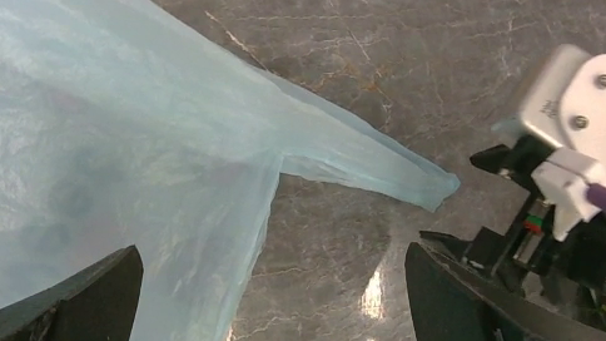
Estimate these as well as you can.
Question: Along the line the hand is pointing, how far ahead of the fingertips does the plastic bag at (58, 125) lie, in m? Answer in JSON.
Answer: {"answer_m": 0.124}

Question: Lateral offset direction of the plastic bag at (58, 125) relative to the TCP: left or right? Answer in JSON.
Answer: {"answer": "left"}

